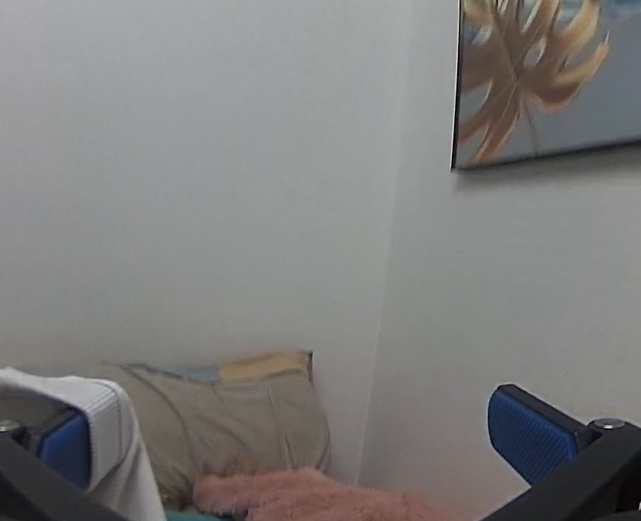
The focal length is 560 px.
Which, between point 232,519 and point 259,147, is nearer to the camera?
point 232,519

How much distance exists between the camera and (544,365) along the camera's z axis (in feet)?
3.00

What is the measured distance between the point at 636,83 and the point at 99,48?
114.9 centimetres

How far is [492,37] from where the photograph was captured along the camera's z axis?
1085mm

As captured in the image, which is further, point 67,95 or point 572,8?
point 67,95

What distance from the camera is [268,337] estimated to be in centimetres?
139.3

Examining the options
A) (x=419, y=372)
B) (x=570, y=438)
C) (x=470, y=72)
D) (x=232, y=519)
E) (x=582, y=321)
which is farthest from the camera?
(x=419, y=372)

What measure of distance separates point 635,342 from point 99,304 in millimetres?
1100

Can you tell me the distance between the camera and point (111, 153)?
1.25 metres

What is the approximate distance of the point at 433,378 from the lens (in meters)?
1.23

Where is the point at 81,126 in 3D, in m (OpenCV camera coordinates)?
(-0.558, -0.312, 1.226)

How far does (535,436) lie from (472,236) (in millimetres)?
1087

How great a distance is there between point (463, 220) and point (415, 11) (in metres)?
0.66

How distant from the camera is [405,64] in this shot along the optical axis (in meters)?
1.49

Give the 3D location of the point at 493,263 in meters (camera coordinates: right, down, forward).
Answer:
(0.338, 0.007, 1.080)

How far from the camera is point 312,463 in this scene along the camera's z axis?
47.38 inches

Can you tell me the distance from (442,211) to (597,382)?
0.59 metres

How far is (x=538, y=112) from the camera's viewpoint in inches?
37.45

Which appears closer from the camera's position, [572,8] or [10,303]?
[572,8]

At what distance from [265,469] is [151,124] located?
82.6 centimetres

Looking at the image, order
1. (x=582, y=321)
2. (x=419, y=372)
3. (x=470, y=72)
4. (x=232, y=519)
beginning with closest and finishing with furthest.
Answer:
1. (x=582, y=321)
2. (x=232, y=519)
3. (x=470, y=72)
4. (x=419, y=372)

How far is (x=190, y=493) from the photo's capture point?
3.529 feet

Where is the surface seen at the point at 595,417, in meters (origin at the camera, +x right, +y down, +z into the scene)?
(0.424, 0.242, 0.783)
